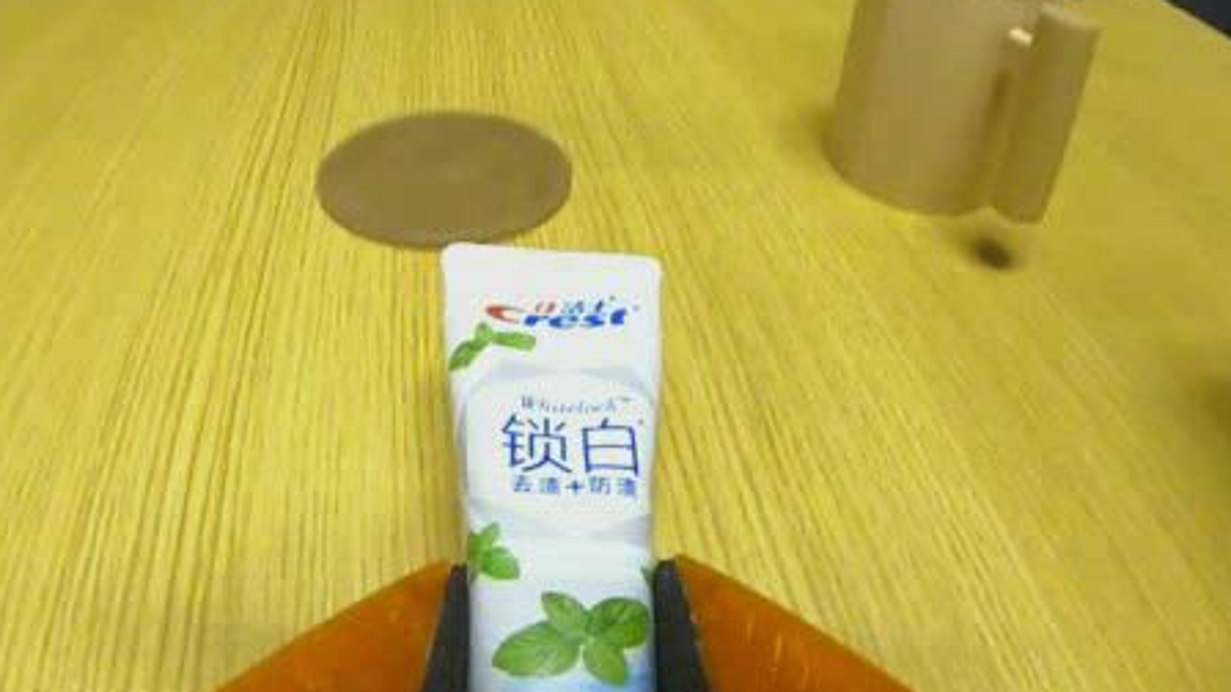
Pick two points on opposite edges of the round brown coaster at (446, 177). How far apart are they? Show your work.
Actual size ≈ 9.4 cm
Edges: (317, 179), (572, 179)
Apparent size = 572 - 317 = 255 px
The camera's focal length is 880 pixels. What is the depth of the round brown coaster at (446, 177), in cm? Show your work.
Distance from the camera = focal length * actual size / apparent size = 880 * 9.4 / 255 = 32.4 cm
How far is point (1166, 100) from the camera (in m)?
0.446
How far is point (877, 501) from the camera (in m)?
0.204
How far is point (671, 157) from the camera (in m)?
0.340
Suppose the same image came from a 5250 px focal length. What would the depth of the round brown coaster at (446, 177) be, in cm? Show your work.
Distance from the camera = focal length * actual size / apparent size = 5250 * 9.4 / 255 = 193.5 cm
